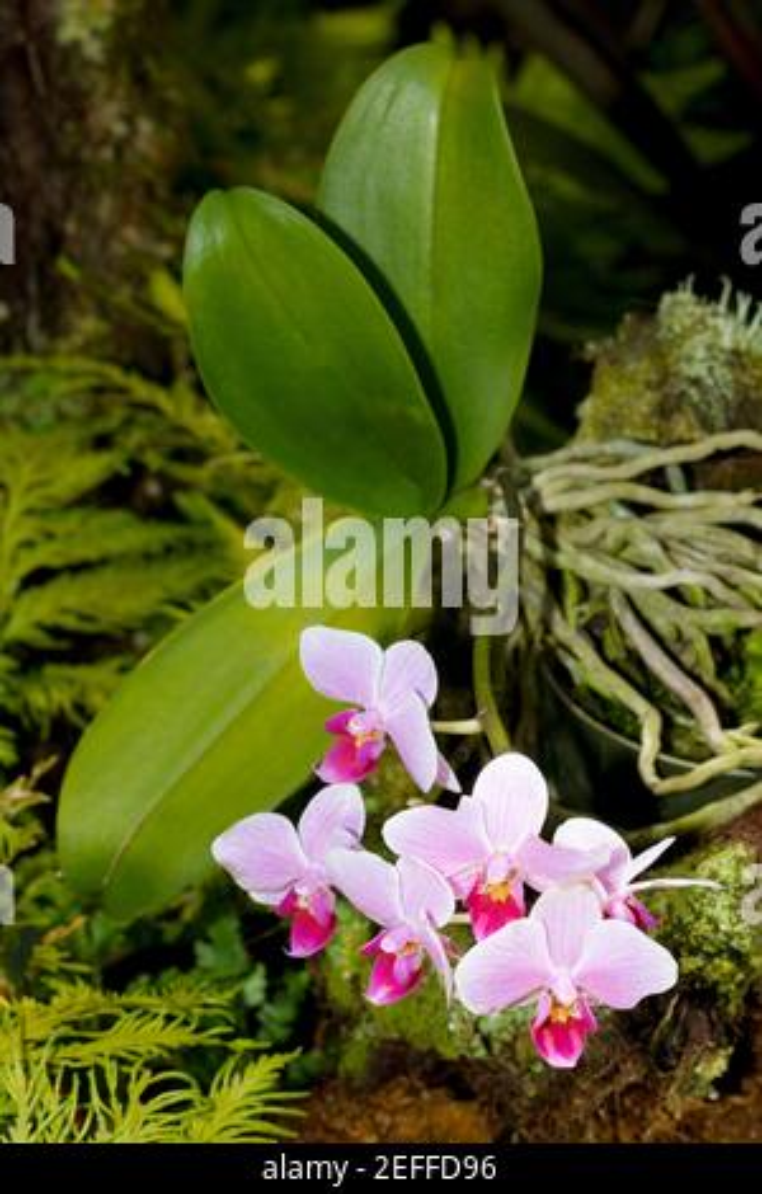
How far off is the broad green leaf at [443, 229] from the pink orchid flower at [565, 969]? 19.7cm
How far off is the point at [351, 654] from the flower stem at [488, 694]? 4.7cm
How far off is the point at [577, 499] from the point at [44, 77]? 29.4cm
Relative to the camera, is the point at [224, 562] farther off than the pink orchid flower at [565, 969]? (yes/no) Yes
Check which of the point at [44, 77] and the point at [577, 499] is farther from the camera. The point at [44, 77]
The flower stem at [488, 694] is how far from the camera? 67.1cm
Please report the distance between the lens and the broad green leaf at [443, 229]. 67.9cm
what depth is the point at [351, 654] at 64.1cm
